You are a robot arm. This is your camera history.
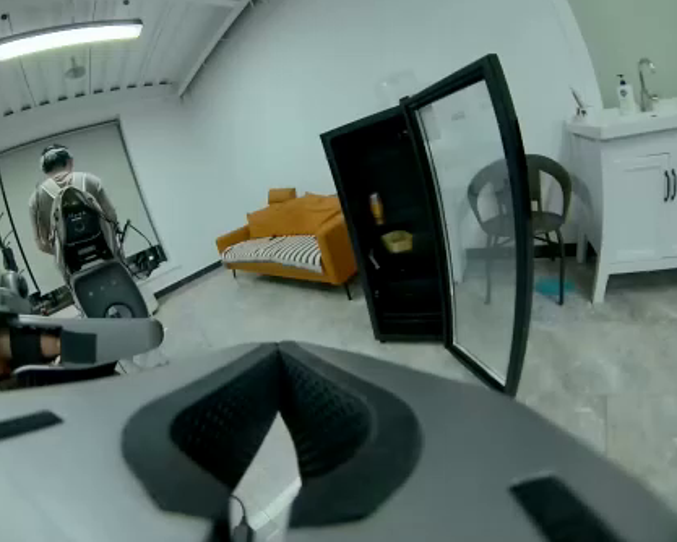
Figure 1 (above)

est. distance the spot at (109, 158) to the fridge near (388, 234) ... 3.47m
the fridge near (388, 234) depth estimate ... 1.22m
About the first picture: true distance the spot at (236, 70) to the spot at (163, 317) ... 2.77m
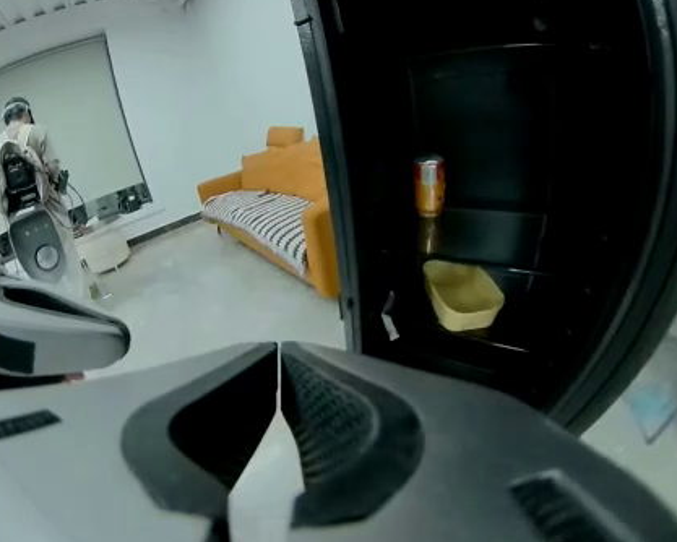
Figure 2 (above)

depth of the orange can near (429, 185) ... 0.45m
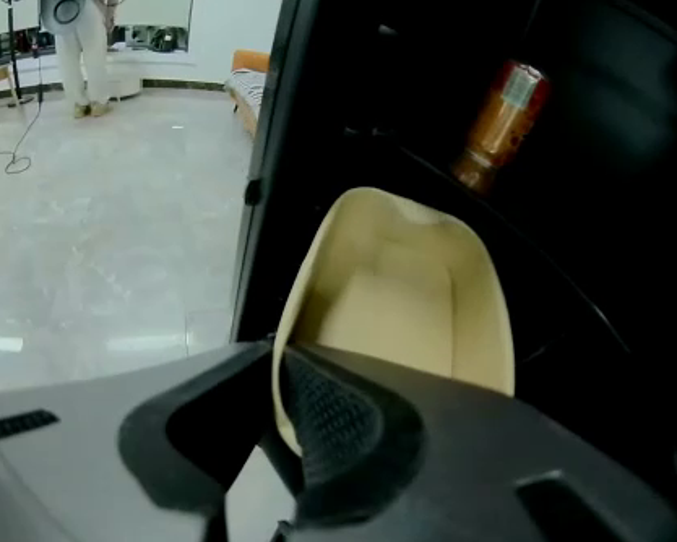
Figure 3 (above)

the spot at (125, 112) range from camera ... 1.11m
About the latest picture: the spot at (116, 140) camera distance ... 0.89m
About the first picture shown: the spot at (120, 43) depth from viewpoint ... 1.12m
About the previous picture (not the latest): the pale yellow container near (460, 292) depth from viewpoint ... 0.50m
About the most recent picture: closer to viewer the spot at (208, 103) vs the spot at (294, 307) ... the spot at (294, 307)
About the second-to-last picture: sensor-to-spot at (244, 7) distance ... 1.13m
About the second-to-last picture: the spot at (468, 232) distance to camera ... 0.44m
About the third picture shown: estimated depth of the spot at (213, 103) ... 1.65m
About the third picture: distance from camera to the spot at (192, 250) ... 0.72m
